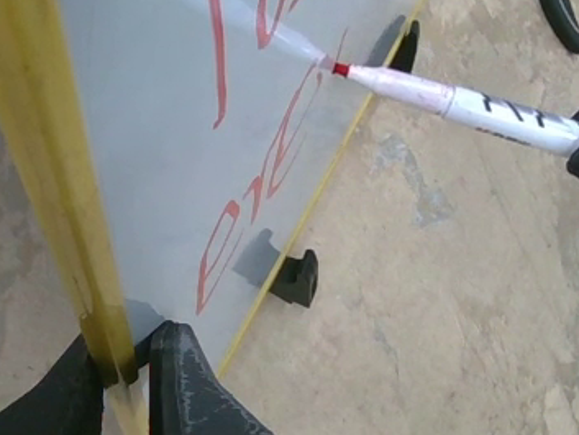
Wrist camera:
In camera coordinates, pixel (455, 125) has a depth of 42 cm.
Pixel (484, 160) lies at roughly 43 cm from the camera.
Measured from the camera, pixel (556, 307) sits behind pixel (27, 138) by 35 cm.
